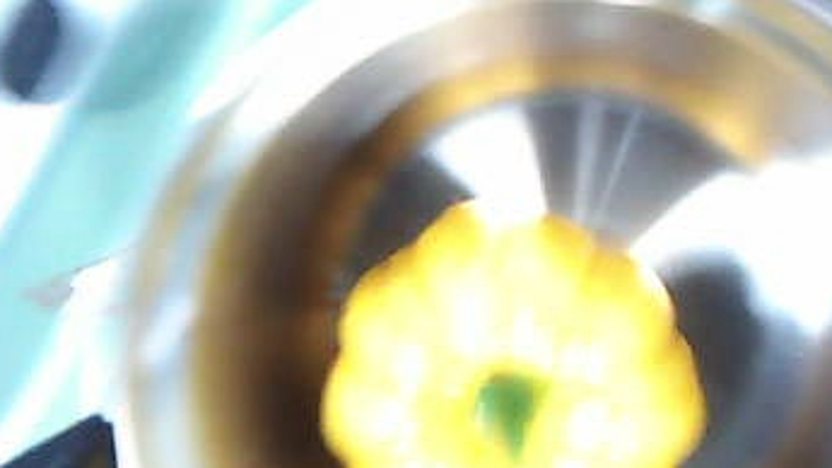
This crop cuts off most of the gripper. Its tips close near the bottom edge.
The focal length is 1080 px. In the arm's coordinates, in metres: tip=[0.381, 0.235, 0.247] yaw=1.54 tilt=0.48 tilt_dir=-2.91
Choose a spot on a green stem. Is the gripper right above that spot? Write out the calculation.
Green stem: pixel (512, 401)
Spot straight below the gripper: (559, 376)
Offset right in the image ≈ -0.010 m
Offset up in the image ≈ -0.005 m
Image right, in the arm's axes = (cos(yaw), sin(yaw)) = (cos(1.54), sin(1.54)) = (0.031, 1.000)
Image up, in the arm's axes = (-sin(yaw), cos(yaw)) = (-1.000, 0.031)
Move = offset right · image right + offset up · image up = -0.010 · (0.031, 1.000) + (-0.005) · (-1.000, 0.031) = (0.005, -0.010) m
Target = tip + move = (0.381, 0.235) + (0.005, -0.010) = (0.386, 0.225) m
Length of the move = √(0.005² + (-0.010)²) = 0.011 m
Lined up (within 0.02 m)? 0.011 < 0.02, so yes
